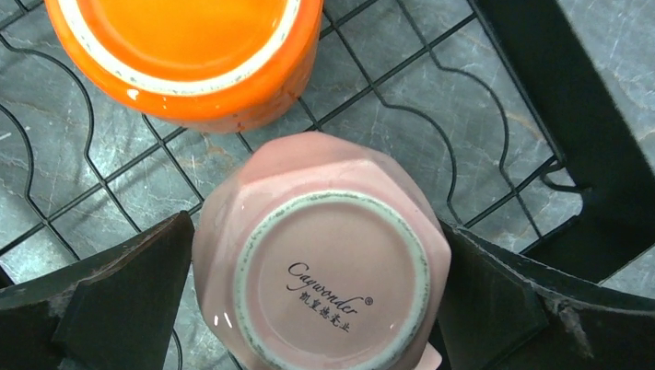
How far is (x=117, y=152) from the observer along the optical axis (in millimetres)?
212

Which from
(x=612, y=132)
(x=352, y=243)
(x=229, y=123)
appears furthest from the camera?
(x=612, y=132)

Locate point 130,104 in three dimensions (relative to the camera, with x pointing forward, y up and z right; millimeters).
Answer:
(114, 24, -58)

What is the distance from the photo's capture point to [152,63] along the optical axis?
0.112 metres

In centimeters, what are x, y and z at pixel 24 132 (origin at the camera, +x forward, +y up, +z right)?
(18.9, 2.6, -15.1)

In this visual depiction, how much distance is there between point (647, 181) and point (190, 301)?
235 mm

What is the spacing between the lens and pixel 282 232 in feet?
0.311

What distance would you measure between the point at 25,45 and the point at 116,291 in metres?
0.185

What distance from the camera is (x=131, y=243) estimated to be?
108mm

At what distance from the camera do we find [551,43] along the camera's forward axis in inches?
7.07

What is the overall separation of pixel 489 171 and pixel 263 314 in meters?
0.187

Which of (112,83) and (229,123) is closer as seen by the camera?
(112,83)

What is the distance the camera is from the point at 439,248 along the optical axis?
0.102 m

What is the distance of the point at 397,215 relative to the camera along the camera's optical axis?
0.314 ft

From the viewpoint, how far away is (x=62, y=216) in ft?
0.700

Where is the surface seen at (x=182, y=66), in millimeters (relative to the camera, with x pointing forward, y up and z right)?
(113, 35, -42)

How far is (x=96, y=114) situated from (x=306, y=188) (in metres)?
0.171

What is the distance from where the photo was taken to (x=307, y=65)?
5.59 inches

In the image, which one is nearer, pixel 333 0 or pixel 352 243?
pixel 352 243

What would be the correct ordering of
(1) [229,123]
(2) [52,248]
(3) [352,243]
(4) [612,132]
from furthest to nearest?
(2) [52,248] → (4) [612,132] → (1) [229,123] → (3) [352,243]

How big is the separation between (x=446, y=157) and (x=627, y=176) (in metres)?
0.085

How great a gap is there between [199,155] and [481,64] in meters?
0.170
